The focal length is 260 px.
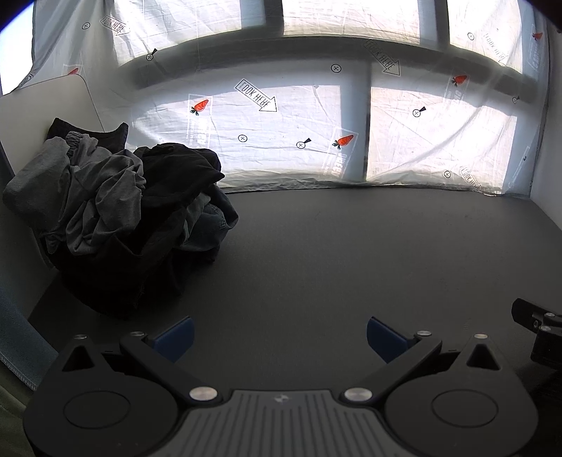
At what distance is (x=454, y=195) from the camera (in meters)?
0.81

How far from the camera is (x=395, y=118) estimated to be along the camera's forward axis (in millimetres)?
699

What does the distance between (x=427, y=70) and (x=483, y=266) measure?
0.62 meters

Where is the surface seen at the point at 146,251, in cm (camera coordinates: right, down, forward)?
(-20.7, -0.4, 36.6)

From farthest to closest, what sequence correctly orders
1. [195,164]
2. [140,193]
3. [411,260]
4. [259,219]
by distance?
1. [259,219]
2. [411,260]
3. [195,164]
4. [140,193]

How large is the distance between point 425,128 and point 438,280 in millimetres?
545

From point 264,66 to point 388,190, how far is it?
1.902ft

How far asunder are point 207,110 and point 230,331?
0.67 meters

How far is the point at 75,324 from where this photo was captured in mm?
459

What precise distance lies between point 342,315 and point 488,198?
0.87 meters

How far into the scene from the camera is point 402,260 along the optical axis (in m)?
0.55

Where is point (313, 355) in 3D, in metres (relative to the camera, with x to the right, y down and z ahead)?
(0.053, 0.160, 0.387)

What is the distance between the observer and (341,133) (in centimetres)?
76.0

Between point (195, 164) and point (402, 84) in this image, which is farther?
point (402, 84)

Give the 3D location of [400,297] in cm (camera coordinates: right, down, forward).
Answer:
(23.7, 8.5, 47.0)

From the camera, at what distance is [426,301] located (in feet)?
1.49

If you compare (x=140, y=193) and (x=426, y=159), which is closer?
(x=140, y=193)

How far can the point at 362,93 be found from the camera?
25.84 inches

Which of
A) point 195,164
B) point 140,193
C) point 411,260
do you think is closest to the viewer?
point 140,193

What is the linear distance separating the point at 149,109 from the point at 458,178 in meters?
1.18

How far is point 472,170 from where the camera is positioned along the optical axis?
0.79m

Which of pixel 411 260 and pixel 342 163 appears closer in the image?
pixel 411 260

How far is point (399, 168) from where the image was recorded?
2.699ft
